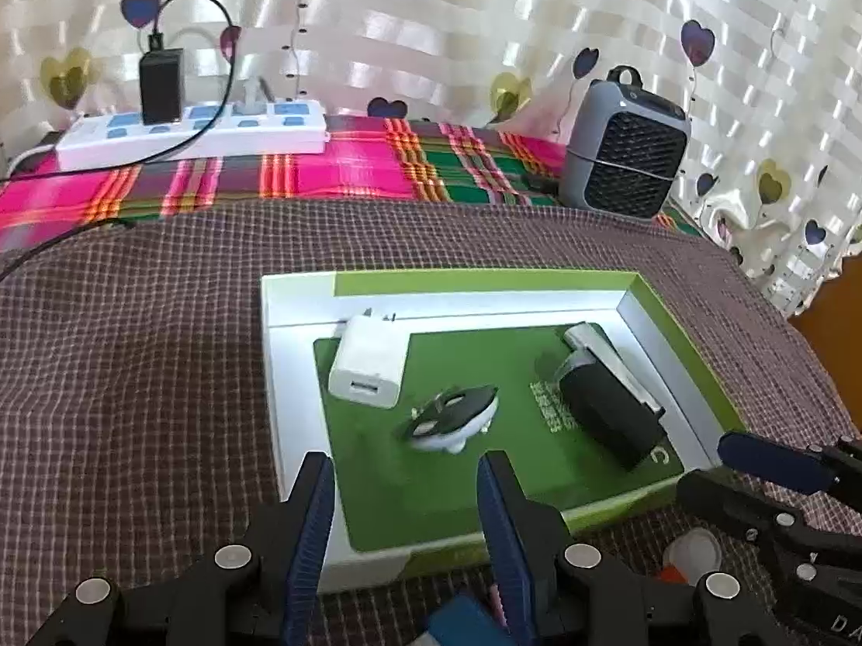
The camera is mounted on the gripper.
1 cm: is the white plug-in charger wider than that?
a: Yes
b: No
a
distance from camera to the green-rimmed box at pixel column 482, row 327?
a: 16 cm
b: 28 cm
b
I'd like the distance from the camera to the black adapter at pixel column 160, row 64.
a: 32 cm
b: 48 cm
a
